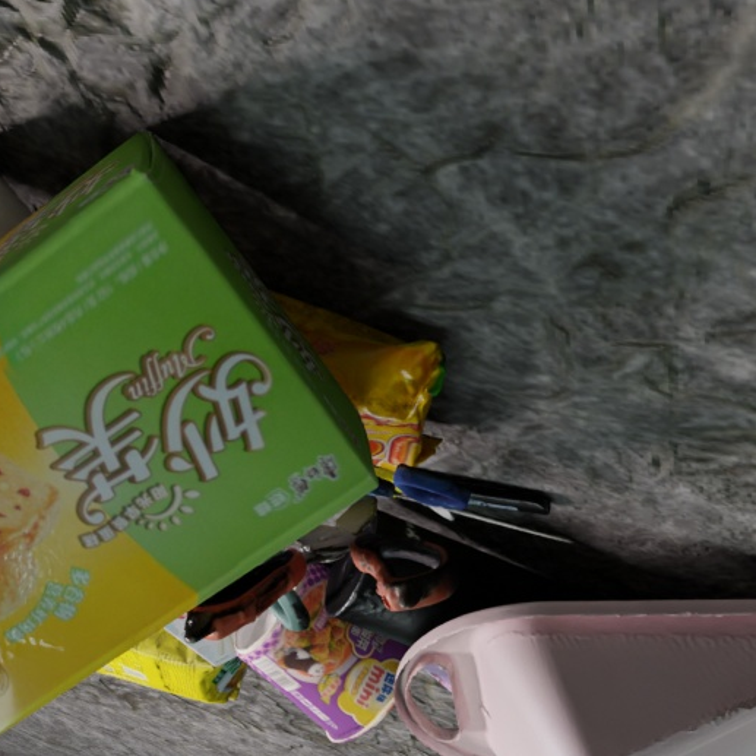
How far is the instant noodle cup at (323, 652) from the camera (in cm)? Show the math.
Edge pixels: (269, 610), (382, 720)
Physical size ≈ 11.0 cm
Apparent size = sqrt((382 - 269)^2 + (720 - 610)^2) = 158 px
Focal length ≈ 1340 px
Distance = focal length * physical size / apparent size = 1340 * 11.0 / 158 = 93.3 cm
